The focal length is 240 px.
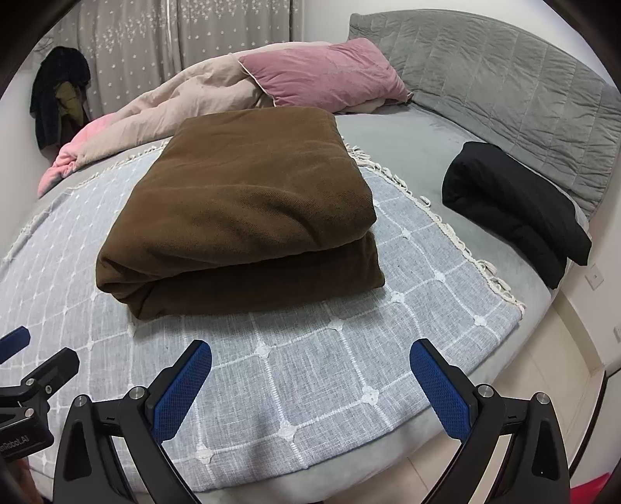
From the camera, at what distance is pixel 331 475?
12.1 centimetres

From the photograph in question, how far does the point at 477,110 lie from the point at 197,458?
127.4cm

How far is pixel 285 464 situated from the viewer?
0.409ft

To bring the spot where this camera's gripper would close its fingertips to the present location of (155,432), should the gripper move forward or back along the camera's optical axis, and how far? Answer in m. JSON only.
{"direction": "back", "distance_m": 0.077}

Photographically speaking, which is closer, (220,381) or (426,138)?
(220,381)

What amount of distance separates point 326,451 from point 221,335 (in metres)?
0.123

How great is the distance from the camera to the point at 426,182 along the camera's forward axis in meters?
0.379

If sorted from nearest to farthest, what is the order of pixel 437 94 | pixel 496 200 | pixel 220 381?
pixel 220 381 < pixel 496 200 < pixel 437 94

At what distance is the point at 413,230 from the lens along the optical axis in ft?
0.886

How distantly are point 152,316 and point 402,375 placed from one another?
22.7cm

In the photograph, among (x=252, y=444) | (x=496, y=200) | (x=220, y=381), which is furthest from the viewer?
(x=496, y=200)

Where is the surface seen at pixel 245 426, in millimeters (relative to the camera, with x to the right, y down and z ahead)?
(-47, 109, 141)

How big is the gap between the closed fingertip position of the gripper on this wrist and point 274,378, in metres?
0.061

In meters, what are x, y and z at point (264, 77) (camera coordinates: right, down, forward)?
(-0.159, -0.676, 0.605)

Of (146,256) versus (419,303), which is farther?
(419,303)

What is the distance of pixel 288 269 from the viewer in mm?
196

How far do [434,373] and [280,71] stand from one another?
91.2 cm

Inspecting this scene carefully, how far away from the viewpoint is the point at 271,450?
5.15 inches

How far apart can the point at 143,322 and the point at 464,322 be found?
309 millimetres

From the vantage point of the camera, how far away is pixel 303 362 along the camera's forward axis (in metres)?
0.174

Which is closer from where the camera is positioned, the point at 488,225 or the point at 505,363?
the point at 505,363

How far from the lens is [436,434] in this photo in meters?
0.138

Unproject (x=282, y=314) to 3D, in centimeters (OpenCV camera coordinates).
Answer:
(-2.4, 3.4, 20.0)

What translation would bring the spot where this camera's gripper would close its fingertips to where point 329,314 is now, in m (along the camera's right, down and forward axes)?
(0.015, -0.002, 0.072)

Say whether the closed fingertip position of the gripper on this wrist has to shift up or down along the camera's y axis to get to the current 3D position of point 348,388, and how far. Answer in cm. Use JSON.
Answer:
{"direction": "down", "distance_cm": 4.9}

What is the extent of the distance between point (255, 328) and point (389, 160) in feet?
1.371

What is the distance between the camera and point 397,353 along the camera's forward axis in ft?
0.587
